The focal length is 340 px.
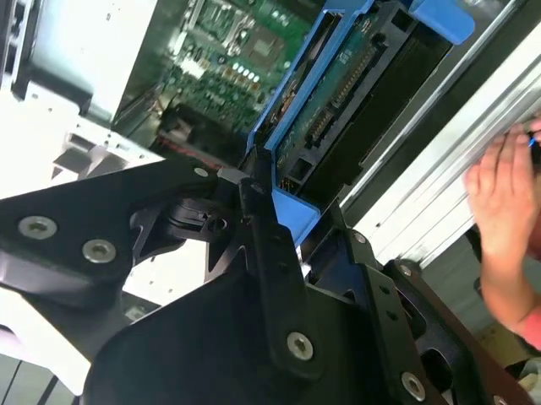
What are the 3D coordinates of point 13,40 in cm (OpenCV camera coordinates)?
(-20.6, -12.8, 26.6)

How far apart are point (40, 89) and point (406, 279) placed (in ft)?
1.052

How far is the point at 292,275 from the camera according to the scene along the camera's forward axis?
83 mm

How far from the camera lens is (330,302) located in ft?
0.297

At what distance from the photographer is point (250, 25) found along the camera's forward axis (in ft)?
1.296

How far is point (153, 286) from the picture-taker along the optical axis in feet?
2.127

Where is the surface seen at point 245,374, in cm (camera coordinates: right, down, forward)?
(-0.5, 3.4, 6.4)

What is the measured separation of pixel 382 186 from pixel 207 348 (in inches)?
11.56

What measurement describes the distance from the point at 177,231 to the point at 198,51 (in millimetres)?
360

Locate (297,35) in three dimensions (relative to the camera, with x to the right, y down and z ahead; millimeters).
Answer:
(35, -198, 402)

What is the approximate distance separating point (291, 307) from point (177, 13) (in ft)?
1.194

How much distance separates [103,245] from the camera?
71 mm

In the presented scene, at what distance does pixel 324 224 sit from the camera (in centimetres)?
14.0

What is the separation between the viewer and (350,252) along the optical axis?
117 mm

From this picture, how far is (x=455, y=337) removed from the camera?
3.83 inches

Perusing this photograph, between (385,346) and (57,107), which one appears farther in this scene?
(57,107)

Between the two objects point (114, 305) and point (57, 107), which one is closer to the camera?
point (114, 305)

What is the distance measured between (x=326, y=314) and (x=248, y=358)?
0.088ft

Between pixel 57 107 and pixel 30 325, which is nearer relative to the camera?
pixel 30 325

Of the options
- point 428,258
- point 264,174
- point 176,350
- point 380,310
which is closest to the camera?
point 176,350

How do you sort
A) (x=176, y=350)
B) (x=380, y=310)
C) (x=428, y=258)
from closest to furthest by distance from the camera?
(x=176, y=350) → (x=380, y=310) → (x=428, y=258)

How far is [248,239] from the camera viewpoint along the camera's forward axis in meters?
0.092

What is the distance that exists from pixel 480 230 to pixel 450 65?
376 mm
